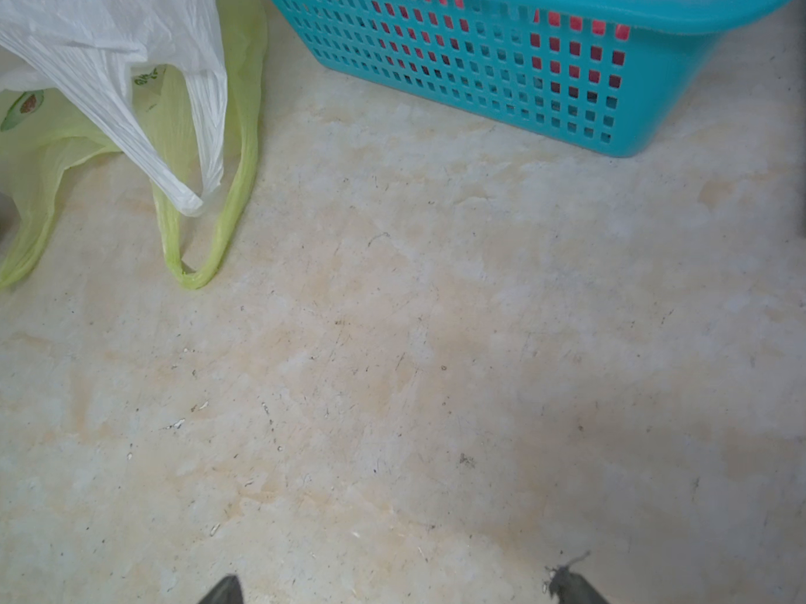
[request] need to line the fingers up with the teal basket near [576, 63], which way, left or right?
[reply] right
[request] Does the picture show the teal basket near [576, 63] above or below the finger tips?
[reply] above
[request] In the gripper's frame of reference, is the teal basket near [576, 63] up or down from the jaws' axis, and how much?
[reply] 4.8 inches up
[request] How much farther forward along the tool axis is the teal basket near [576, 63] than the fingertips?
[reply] 6.7 inches
